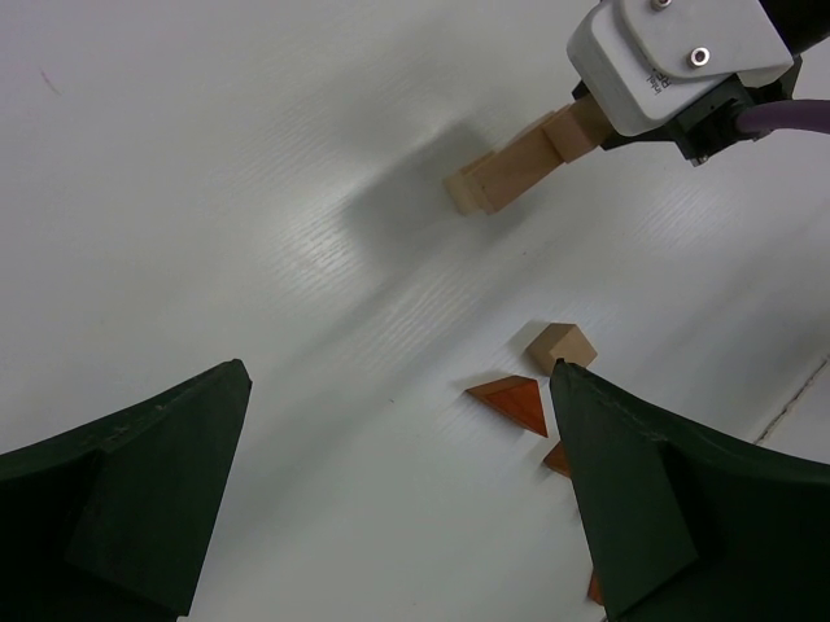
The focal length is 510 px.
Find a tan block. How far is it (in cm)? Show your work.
Pixel: (560, 340)
Endpoints: (540, 366), (582, 334)
Size in the image = √((582 - 540)² + (366 - 334)²) = 53 px
True size ≈ 3.7 cm
Distance = focal length × true size / size in the image = 510 × 3.7 / 53 = 35.6 cm
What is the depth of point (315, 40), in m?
0.323
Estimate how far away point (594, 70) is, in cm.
16.2
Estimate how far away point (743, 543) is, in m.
0.061
